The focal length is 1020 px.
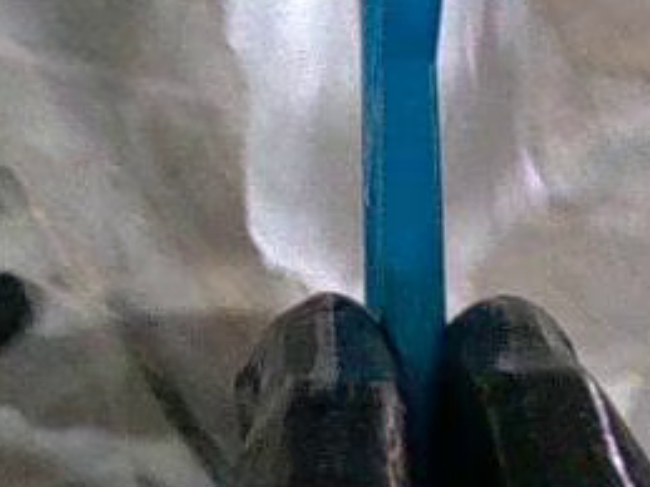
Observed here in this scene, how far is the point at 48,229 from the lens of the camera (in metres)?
0.813

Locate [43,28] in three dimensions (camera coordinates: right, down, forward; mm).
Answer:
(-237, -179, 888)

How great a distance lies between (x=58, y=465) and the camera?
0.746 meters

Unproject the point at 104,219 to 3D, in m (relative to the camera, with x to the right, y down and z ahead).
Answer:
(-0.175, -0.017, 0.819)

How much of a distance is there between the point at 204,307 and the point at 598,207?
34.0 cm

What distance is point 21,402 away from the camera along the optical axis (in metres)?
0.765

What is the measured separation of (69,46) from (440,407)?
0.849 m

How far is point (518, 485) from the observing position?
0.217 feet

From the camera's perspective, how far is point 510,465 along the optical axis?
6.8 cm

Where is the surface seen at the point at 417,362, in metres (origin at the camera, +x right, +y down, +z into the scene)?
(0.008, 0.010, 0.087)

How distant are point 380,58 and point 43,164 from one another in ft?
2.533

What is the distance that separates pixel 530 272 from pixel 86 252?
356 millimetres

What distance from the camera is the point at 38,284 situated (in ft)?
2.614

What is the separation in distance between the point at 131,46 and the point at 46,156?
124 millimetres

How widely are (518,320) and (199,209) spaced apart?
0.751 meters

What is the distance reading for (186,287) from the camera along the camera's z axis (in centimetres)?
80.0

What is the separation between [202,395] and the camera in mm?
767

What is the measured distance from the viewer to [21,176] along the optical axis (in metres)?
0.830
